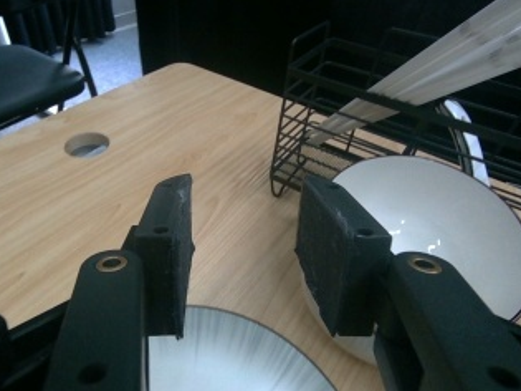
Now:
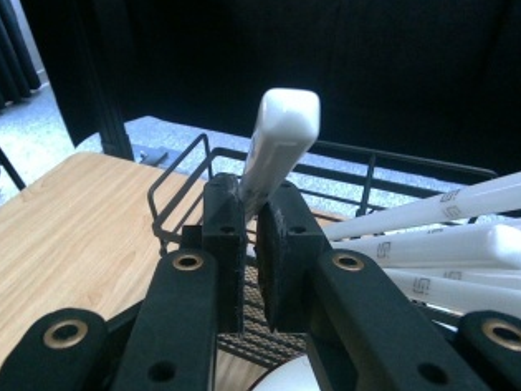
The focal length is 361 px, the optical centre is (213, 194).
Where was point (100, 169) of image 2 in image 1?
[198, 77]
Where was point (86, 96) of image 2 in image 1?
[164, 41]
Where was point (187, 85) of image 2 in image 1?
[260, 48]
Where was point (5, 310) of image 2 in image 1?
[127, 151]
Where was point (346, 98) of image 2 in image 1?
hidden
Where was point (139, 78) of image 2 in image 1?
[215, 34]
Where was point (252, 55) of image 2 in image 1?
[330, 28]
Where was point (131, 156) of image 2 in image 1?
hidden
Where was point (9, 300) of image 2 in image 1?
[129, 145]
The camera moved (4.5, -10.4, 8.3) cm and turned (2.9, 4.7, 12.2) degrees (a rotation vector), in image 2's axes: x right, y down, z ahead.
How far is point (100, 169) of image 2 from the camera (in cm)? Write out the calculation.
Match in image 1: (198, 77)
Lens distortion: small
With the camera's turn undone = (198, 77) rotated by (-2.9, -4.7, -12.2) degrees = (146, 105)
Disparity in y = 105 - 169 = -64 px
Pixels from centre = 105 - 194 = -89 px
Depth = (focal length · move down - pixels from centre · move ahead) / disparity = (361 · (-10.4) - (-89) · 8.3) / (-64) = (-3754.4 - (-738.7)) / (-64) = -3015.7 / (-64) = 47.1 cm
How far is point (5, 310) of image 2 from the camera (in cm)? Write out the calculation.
Match in image 1: (127, 151)
Lens distortion: small
With the camera's turn undone = (127, 151) rotated by (-2.9, -4.7, -12.2) degrees = (90, 191)
Disparity in y = 191 - 310 = -119 px
Pixels from centre = 191 - 194 = -3 px
Depth = (focal length · move down - pixels from centre · move ahead) / disparity = (361 · (-10.4) - (-3) · 8.3) / (-119) = (-3754.4 - (-24.9)) / (-119) = -3729.5 / (-119) = 31.3 cm
